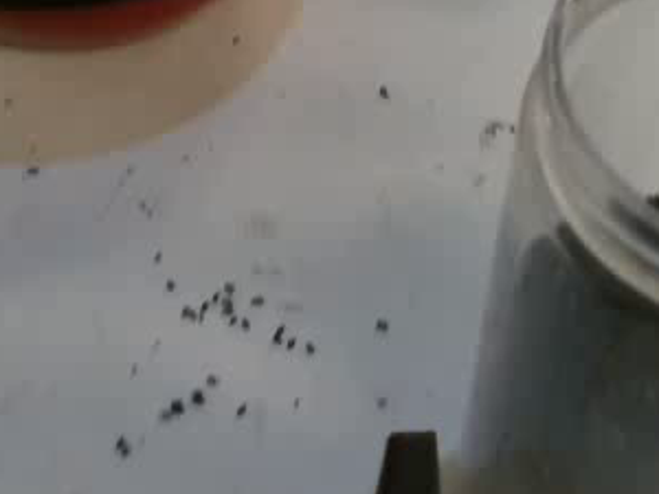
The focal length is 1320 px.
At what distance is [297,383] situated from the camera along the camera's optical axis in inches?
13.46

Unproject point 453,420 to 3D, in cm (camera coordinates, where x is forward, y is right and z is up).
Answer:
(33.4, 3.1, -4.4)

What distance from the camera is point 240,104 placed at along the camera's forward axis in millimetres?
387

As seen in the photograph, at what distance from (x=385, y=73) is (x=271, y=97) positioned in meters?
0.034

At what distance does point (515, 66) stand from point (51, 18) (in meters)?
0.133

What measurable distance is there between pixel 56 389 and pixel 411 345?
0.090m

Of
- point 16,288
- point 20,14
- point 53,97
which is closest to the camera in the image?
point 20,14

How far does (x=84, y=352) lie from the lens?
13.73 inches

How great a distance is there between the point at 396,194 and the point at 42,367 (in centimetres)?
10.3

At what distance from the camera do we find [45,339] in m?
0.351

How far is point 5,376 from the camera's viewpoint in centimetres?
34.6

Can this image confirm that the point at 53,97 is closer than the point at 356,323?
No

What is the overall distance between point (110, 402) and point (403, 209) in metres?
0.093

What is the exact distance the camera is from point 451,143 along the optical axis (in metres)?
0.377

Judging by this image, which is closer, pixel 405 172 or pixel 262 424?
pixel 262 424

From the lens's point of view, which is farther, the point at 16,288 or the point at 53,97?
the point at 53,97

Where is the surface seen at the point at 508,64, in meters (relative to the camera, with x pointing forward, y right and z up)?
(0.391, 0.053, 0.054)

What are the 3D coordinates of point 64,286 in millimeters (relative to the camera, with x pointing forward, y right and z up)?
(359, -69, -10)

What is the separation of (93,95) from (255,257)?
2.84 inches

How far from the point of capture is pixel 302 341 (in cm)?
34.7

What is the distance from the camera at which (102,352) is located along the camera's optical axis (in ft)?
1.143

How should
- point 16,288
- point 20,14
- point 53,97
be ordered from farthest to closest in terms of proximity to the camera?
point 53,97 → point 16,288 → point 20,14

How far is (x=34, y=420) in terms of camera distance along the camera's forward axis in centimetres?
34.0
